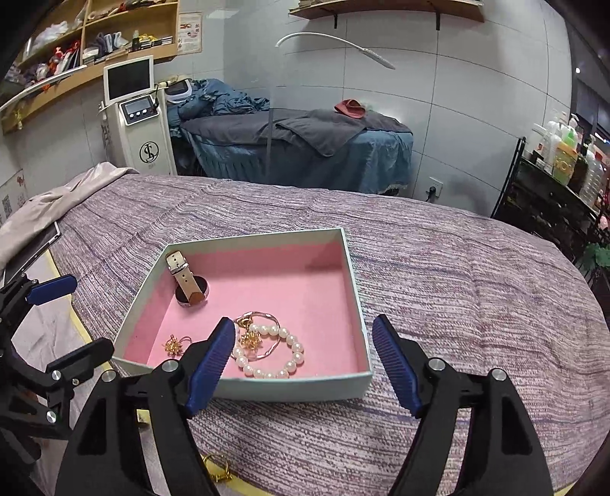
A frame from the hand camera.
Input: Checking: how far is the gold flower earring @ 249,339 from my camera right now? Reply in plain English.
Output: The gold flower earring @ 249,339 sits about 0.188 m away.
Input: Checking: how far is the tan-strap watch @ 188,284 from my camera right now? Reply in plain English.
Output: The tan-strap watch @ 188,284 sits about 0.207 m away.
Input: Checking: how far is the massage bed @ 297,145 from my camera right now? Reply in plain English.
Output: The massage bed @ 297,145 sits about 0.756 m away.
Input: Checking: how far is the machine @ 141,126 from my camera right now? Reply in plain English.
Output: The machine @ 141,126 sits about 0.957 m away.
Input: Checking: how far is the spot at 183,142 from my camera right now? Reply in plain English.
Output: The spot at 183,142 sits about 1.472 m away.
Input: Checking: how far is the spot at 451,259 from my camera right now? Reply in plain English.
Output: The spot at 451,259 sits about 0.243 m away.
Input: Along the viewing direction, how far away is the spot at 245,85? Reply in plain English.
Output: The spot at 245,85 sits about 1.820 m away.
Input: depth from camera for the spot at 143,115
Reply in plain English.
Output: About 0.932 m from the camera.
